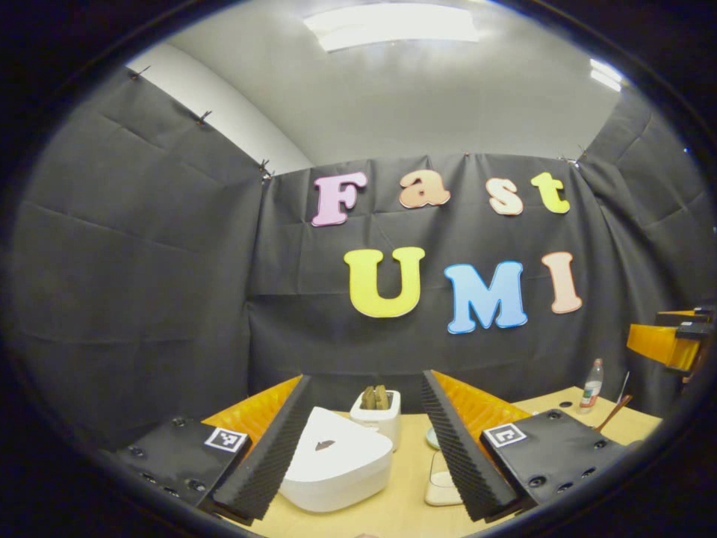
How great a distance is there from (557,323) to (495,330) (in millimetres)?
232

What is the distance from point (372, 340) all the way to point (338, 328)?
114 millimetres

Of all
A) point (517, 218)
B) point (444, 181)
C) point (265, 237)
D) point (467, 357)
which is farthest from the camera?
point (265, 237)

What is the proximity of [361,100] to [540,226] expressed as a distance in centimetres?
185.8

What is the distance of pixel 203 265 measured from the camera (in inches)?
27.42

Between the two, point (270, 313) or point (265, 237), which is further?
point (265, 237)

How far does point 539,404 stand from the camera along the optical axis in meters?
0.44

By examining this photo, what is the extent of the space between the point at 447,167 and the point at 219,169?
89.6cm

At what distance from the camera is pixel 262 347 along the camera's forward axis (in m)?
0.76

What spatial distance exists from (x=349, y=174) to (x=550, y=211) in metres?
0.79

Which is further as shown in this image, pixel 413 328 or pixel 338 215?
pixel 338 215

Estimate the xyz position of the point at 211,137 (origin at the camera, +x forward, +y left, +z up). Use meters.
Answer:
(0.722, 0.623, 0.636)

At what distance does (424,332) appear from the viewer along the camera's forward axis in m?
0.67

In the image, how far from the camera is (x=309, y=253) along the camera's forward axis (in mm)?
801

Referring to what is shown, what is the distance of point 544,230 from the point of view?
0.65 meters

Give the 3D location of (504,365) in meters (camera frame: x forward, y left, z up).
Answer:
(0.562, -0.435, -0.324)

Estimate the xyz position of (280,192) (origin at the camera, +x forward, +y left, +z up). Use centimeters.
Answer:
(89.9, 32.1, 35.7)

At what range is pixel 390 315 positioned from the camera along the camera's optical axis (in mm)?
701

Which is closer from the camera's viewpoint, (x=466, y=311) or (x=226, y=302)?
(x=466, y=311)

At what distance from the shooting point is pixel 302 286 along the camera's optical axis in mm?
776

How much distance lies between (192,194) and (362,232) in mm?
637

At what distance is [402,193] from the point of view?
793 mm

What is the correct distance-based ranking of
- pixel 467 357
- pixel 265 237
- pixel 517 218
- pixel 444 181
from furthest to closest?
pixel 265 237
pixel 444 181
pixel 517 218
pixel 467 357
